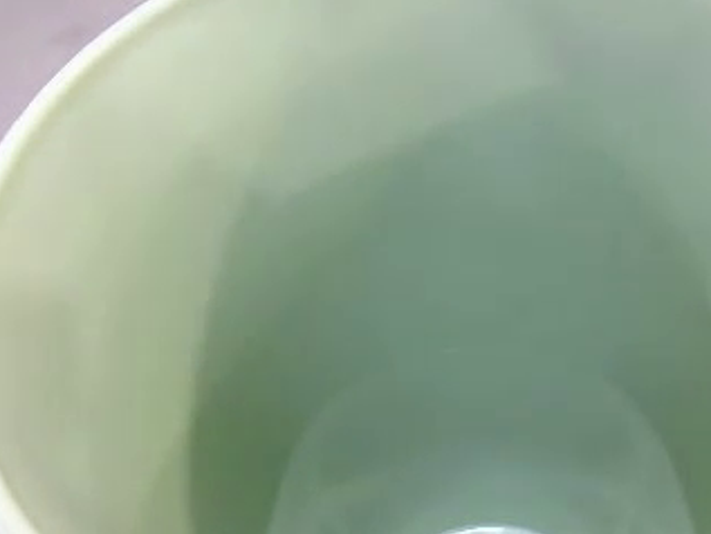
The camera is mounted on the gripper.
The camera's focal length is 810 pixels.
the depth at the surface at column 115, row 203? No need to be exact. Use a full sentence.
The estimated depth of the surface at column 115, row 203 from the camera is 11 centimetres.
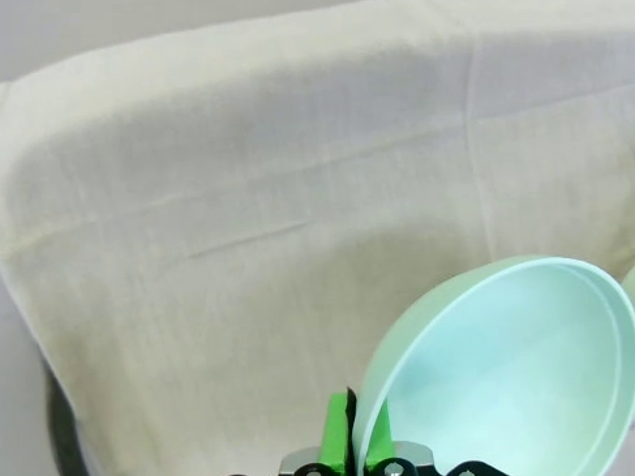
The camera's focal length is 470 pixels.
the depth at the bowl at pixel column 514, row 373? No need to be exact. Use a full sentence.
The estimated depth of the bowl at pixel column 514, row 373 from the camera is 16 centimetres.
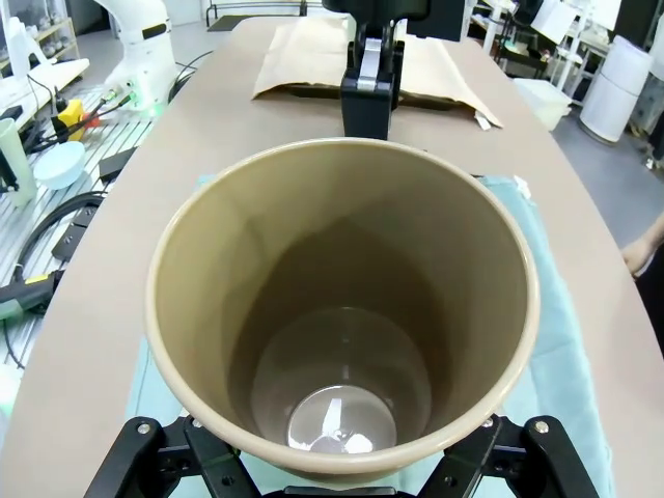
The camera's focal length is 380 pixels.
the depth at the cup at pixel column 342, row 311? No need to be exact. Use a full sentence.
The estimated depth of the cup at pixel column 342, row 311 from the camera is 16 centimetres.
